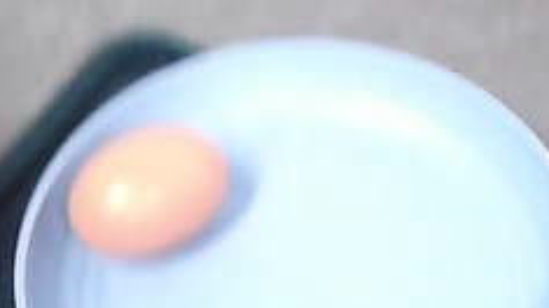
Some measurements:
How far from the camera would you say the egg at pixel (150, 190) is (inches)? 14.4 in.
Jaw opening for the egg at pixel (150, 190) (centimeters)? 5.4 cm.
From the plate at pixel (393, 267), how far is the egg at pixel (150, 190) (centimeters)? 9.4 cm.
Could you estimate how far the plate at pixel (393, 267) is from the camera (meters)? 0.394 m.
